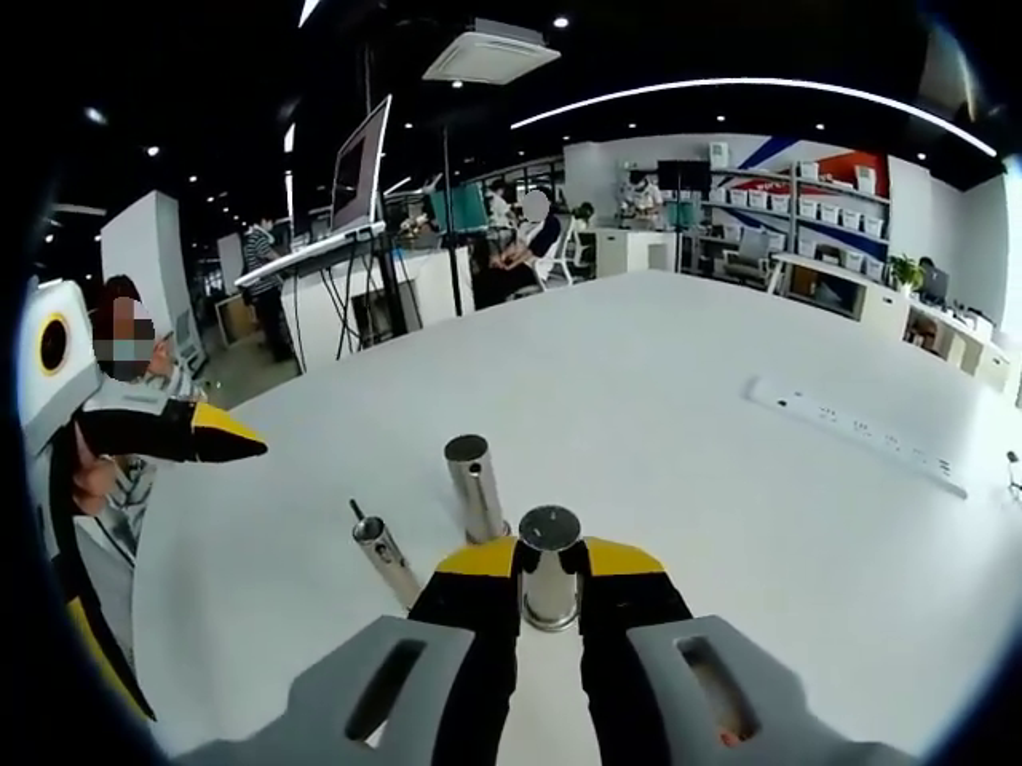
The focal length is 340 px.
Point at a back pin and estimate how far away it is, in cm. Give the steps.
Location: (473, 484)
Opposite edges: (458, 492), (495, 483)
Span in the image = √((495 - 458)² + (492 - 483)²) = 38 px
True span ≈ 1.7 cm
Depth = focal length × true span / span in the image = 340 × 1.7 / 38 = 15.2 cm
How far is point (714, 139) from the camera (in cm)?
348.0
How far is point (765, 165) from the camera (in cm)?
314.2
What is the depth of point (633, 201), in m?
3.754
